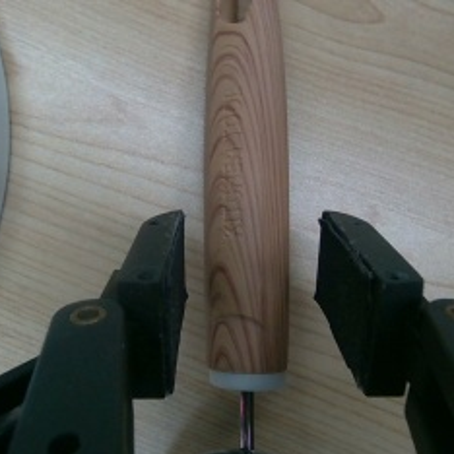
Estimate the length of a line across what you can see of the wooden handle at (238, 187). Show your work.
Physical size ≈ 2.2 cm
Edges: (204, 187), (288, 187)
Apparent size = 288 - 204 = 84 px
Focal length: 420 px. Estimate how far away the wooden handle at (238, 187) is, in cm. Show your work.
Depth = focal length * physical size / apparent size = 420 * 2.2 / 84 = 11.0 cm
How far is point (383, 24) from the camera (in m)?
0.130
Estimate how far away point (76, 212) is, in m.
0.127
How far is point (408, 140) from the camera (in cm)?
13.1
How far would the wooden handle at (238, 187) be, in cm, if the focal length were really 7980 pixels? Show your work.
Depth = focal length * physical size / apparent size = 7980 * 2.2 / 84 = 209.0 cm
